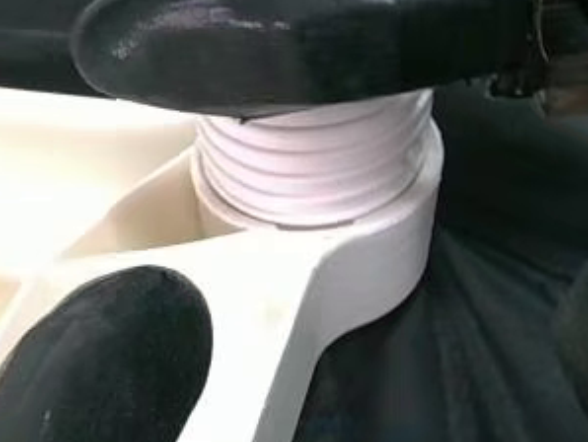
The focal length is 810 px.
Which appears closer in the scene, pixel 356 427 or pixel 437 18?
pixel 437 18

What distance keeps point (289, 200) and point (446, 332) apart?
0.04 meters

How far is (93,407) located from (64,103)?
0.13 meters

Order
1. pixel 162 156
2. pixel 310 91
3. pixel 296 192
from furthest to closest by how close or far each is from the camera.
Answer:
pixel 162 156
pixel 296 192
pixel 310 91

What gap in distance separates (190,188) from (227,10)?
3.06 inches

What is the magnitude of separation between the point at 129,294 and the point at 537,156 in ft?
0.46

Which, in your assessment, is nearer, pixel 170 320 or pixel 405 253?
pixel 170 320

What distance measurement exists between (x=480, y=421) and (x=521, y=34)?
0.252 feet

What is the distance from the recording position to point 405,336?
165 millimetres

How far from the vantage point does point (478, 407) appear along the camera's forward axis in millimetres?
153

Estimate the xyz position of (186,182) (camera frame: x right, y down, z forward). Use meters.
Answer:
(-0.024, -0.009, 0.179)

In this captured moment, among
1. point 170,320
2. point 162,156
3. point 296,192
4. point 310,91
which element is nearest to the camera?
point 170,320

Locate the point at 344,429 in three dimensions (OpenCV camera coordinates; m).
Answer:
(0.010, 0.040, 0.153)

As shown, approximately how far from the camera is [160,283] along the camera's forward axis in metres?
0.09

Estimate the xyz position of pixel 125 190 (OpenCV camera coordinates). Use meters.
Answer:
(-0.040, -0.007, 0.192)

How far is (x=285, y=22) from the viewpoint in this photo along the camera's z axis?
103 mm

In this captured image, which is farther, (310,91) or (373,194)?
(373,194)

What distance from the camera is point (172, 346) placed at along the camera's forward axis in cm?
8.7

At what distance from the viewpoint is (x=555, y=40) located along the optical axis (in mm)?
110

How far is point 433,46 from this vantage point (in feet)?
0.35

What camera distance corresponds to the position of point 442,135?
0.21m

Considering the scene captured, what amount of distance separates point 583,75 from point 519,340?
0.216 ft

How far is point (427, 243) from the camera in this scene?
0.17m
